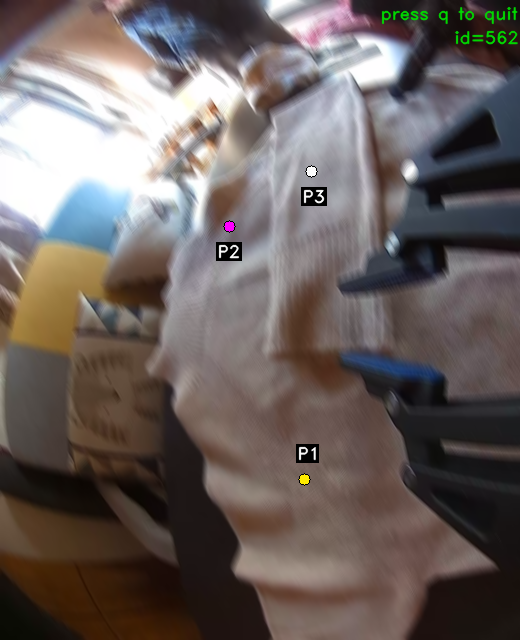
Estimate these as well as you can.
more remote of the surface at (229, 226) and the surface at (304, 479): The surface at (229, 226).
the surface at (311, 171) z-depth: 20.1 cm.
